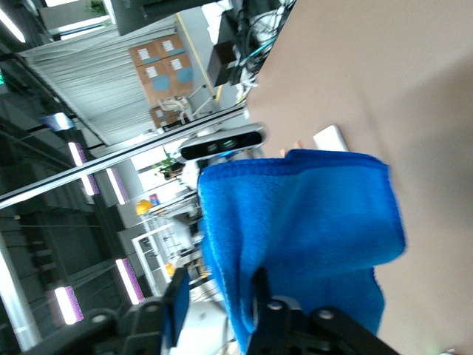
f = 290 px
> Depth reading at the towel at (310, 222)?
[A] 4.3 centimeters [B] 32.7 centimeters [C] 8.4 centimeters [D] 16.6 centimeters
D
> lateral delta fingertips to the towel at (310, 222)
[A] 5.3 centimeters to the left [B] 5.3 centimeters to the right
B
